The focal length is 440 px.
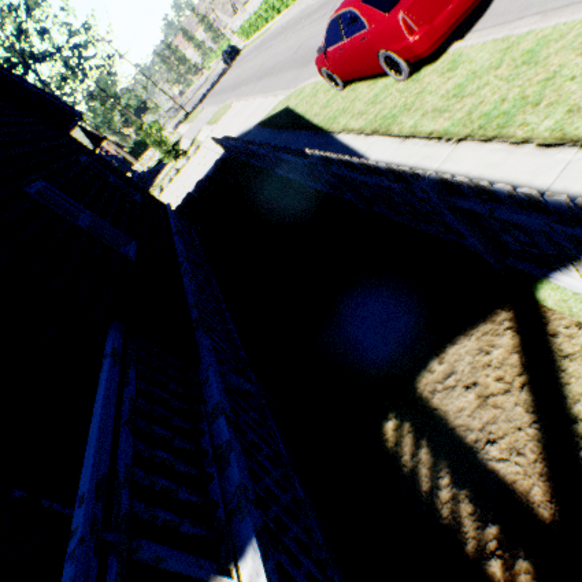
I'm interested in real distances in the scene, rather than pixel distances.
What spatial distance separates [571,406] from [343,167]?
3.33 metres

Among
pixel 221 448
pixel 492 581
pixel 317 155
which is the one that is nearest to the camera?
pixel 492 581

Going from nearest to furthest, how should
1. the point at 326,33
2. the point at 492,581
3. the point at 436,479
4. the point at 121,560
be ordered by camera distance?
the point at 121,560 → the point at 492,581 → the point at 436,479 → the point at 326,33

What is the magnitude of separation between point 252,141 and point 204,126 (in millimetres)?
23038

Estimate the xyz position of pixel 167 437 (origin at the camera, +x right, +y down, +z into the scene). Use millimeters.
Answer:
(-899, 1069, 3513)

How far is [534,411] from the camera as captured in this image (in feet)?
9.83

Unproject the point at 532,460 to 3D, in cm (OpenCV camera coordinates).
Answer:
(158, 109, 286)

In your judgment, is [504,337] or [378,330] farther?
[378,330]

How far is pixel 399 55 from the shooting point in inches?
281

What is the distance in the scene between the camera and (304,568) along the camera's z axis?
3.32 metres

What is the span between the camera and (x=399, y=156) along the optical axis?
20.6ft

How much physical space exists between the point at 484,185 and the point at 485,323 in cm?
148

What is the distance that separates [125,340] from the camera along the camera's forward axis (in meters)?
4.59

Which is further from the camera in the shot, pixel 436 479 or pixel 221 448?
pixel 221 448

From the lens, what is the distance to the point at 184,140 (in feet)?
119

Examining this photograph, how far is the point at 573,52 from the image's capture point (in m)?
4.50

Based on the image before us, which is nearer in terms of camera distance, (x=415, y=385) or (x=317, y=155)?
(x=415, y=385)

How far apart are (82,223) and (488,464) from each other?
5635mm

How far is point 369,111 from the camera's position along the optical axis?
824 cm

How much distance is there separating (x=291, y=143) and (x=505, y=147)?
24.3ft

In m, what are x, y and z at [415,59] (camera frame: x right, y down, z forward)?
(2.18, -4.03, 7.06)

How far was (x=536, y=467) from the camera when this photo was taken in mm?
2818

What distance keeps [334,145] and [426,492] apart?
6.90m
